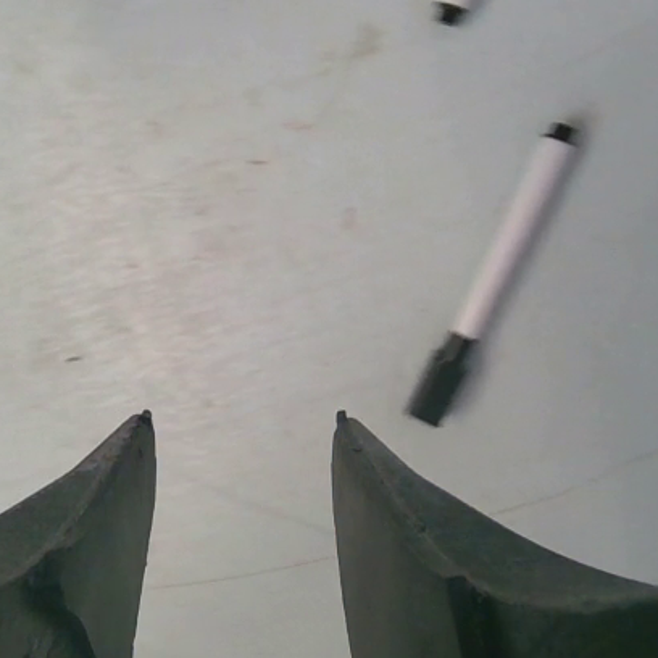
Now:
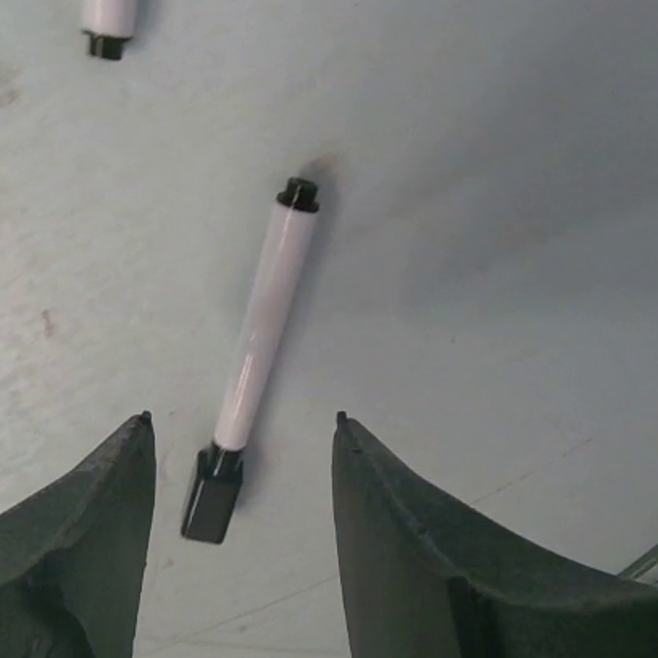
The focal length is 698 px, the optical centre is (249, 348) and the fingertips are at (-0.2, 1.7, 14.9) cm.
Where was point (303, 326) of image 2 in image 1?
[546, 243]
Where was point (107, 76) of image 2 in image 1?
[442, 40]
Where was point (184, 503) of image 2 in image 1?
[414, 390]
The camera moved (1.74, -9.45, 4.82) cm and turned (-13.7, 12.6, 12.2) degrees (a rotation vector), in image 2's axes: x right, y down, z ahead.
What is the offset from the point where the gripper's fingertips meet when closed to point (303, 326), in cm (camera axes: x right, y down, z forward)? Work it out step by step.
In image 1: (546, 243)
Lens distortion: small
Without the rotation = (546, 243) rotated by (13.7, -12.6, -12.2) degrees = (347, 29)
Parallax in y = 29 - 326 = -297 px
Pixels from centre = 29 - 348 = -319 px
Depth = (focal length * move down - pixels from centre * move ahead) / parallax = (698 * (-9.45) - (-319) * 4.82) / (-297) = (-6596.1 - (-1537.58)) / (-297) = -5058.52 / (-297) = 17.0 cm
Right of the camera = (x - centre x) * depth / focal length = (303 - 249) * 17.0 / 698 = 1.3 cm
Down from the camera = (y - centre y) * depth / focal length = (326 - 348) * 17.0 / 698 = -0.5 cm
From the fingertips = (right, down, depth) - fingertips = (1.3, -0.5, 17.0) - (-0.2, 1.7, 14.9) = (1.5, -2.2, 2.1) cm
Between the fingers? no
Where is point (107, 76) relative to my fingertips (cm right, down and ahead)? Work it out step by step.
In image 1: (442, 40)
Lens distortion: small
Without the rotation = (442, 40) rotated by (13.7, -12.6, -12.2) degrees = (205, -198)
Parallax in y = -198 - 76 = -274 px
Pixels from centre = -198 - 348 = -546 px
Depth = (focal length * move down - pixels from centre * move ahead) / parallax = (698 * (-9.45) - (-546) * 4.82) / (-274) = (-6596.1 - (-2631.72)) / (-274) = -3964.38 / (-274) = 14.5 cm
Right of the camera = (x - centre x) * depth / focal length = (107 - 249) * 14.5 / 698 = -2.9 cm
Down from the camera = (y - centre y) * depth / focal length = (76 - 348) * 14.5 / 698 = -5.7 cm
From the fingertips = (right, down, depth) - fingertips = (-2.9, -5.7, 14.5) - (-0.2, 1.7, 14.9) = (-2.7, -7.4, -0.4) cm
Between the fingers? no
